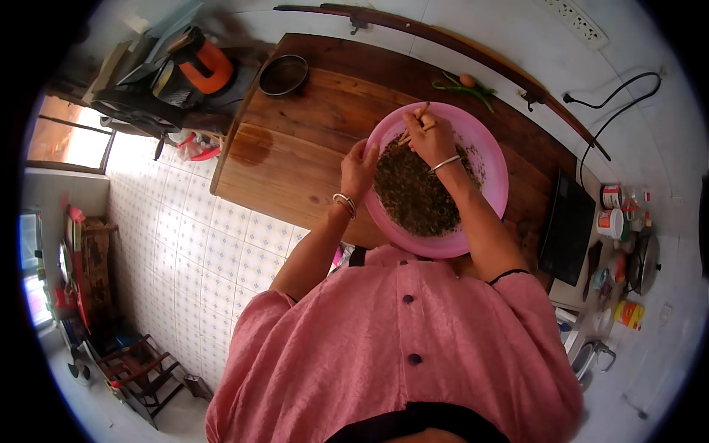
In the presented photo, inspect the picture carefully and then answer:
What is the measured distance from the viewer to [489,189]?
49.7 centimetres

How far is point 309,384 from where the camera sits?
0.165 m

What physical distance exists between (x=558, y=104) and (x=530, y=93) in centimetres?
10.9

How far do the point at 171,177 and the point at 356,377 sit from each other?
1.982m

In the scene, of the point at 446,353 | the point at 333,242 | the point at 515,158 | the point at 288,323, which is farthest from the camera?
the point at 515,158

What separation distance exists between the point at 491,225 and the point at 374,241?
1.069ft

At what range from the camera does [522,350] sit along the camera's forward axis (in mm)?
167

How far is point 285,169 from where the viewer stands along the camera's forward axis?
22.07 inches

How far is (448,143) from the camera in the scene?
0.331m

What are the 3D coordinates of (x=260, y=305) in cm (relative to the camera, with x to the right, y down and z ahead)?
(-15.7, 11.2, 28.6)

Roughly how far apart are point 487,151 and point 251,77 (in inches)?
32.12

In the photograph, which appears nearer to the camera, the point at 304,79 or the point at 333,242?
the point at 333,242

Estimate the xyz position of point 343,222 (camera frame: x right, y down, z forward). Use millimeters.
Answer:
(-48, -9, 400)

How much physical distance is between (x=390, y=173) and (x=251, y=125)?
1.398 ft

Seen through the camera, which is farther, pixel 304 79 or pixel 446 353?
pixel 304 79

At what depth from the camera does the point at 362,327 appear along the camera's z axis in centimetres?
22.6

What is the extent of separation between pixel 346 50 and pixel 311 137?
1.098 ft

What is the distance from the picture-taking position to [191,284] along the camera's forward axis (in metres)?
1.328

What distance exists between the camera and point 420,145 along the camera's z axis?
33.5cm

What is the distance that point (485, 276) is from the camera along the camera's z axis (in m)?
0.320

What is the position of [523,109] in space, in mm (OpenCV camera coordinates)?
(525, -403, 573)

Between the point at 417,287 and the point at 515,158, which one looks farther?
the point at 515,158

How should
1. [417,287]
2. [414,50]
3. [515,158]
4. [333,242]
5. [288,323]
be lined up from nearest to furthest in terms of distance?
1. [288,323]
2. [417,287]
3. [333,242]
4. [414,50]
5. [515,158]
